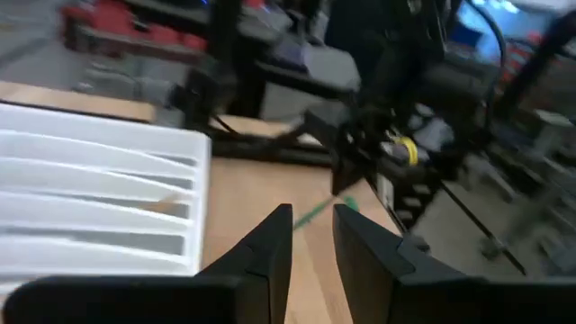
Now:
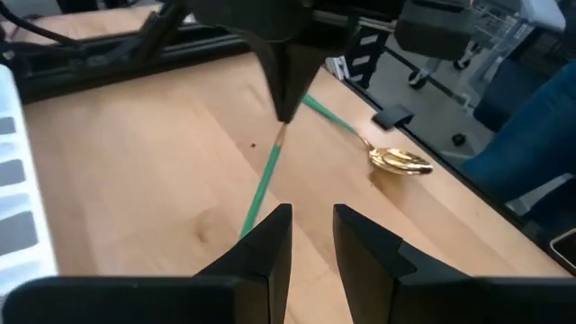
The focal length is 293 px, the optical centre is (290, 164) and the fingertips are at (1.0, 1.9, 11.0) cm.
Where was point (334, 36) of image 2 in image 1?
[365, 162]
